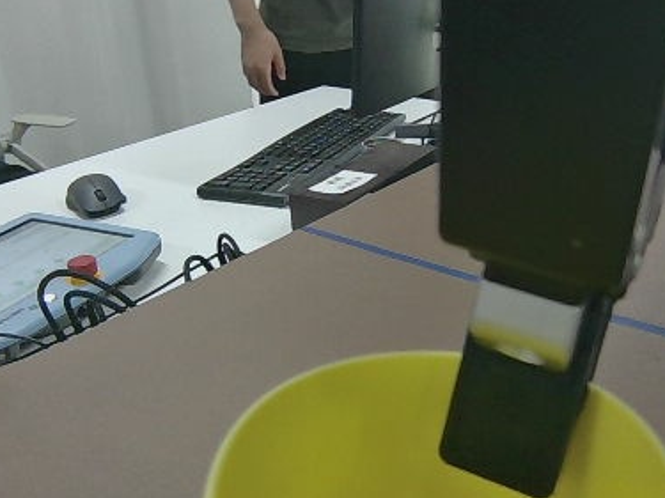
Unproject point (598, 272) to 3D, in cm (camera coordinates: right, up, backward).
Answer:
(4.1, -0.4, -12.5)

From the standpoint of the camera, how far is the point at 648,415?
0.47 m

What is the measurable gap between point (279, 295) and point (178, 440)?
0.601 feet

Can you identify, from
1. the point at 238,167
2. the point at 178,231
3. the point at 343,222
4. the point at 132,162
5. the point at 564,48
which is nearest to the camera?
the point at 564,48

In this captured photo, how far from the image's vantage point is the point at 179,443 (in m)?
0.48

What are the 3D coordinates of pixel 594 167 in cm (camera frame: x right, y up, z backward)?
(3.7, 1.2, -11.5)

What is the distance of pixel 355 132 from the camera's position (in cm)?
132.5

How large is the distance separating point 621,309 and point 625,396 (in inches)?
4.38

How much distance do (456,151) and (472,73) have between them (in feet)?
0.04

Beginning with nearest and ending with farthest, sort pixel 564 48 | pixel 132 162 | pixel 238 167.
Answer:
pixel 564 48 → pixel 238 167 → pixel 132 162

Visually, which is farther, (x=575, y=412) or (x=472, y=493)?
(x=472, y=493)

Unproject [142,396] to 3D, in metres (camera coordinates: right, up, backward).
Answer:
(-0.118, -0.092, -0.526)

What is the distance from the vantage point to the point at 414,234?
0.73m

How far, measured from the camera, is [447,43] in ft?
0.38

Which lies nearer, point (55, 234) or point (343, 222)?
point (343, 222)

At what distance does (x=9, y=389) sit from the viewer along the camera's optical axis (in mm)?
546

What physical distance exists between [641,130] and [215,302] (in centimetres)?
54.6

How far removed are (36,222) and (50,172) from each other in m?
0.27

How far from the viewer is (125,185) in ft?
3.99

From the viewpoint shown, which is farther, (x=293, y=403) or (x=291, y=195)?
(x=291, y=195)

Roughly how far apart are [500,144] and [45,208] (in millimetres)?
1088

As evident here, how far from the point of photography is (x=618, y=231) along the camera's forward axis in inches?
4.70

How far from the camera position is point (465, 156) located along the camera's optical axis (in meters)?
0.12
